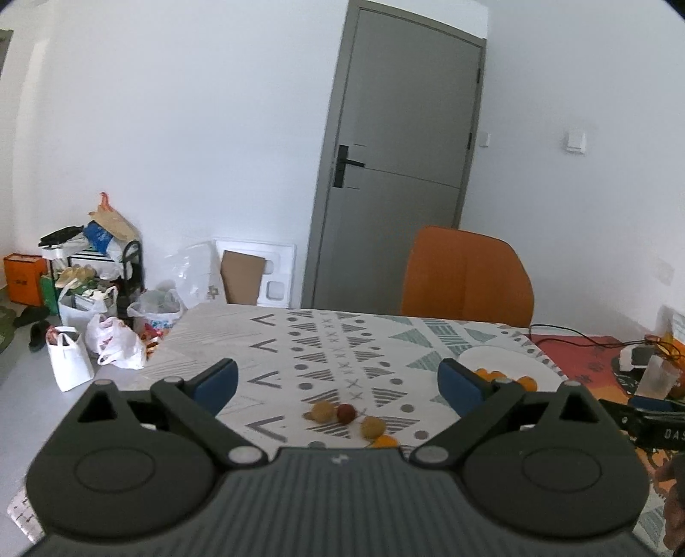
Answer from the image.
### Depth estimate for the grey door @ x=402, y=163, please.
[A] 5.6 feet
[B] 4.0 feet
A

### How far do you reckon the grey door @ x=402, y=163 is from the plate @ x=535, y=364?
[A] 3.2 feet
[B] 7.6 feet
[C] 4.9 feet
C

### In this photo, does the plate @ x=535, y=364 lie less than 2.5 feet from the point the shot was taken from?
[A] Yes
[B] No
A

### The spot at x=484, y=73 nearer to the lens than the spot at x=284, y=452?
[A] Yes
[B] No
B

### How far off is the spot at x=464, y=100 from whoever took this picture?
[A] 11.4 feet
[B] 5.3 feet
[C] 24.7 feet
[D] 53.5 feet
B

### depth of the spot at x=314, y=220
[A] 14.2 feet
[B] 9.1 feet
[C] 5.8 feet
C

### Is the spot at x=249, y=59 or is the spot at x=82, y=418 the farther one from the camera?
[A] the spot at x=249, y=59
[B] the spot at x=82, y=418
A

